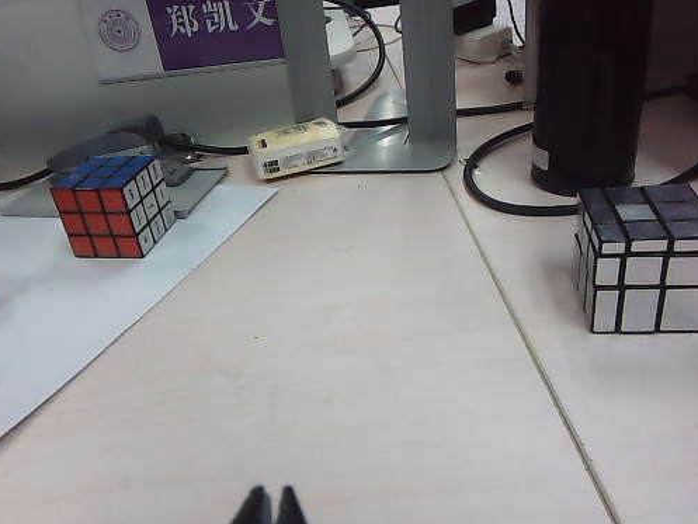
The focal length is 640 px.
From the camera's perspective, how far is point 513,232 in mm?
426

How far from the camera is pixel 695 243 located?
0.298 meters

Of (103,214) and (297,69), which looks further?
(297,69)

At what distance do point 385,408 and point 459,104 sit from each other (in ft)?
1.412

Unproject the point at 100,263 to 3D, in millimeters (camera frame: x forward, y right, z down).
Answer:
(455, -179, 1)

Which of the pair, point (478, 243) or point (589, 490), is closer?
point (589, 490)

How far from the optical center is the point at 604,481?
10.15 inches

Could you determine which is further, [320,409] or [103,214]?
[103,214]

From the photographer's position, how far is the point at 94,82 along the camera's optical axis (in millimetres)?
574

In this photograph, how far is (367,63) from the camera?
805 mm

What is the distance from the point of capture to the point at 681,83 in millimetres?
613

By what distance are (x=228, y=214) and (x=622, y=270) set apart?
11.76 inches

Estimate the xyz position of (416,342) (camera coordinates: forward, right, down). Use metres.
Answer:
(0.342, 0.036, 0.043)

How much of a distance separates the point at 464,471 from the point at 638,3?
11.73 inches

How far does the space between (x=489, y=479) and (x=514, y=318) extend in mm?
110

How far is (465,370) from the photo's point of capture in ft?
1.050

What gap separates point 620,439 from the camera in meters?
0.274

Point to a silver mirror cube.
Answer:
(650, 257)
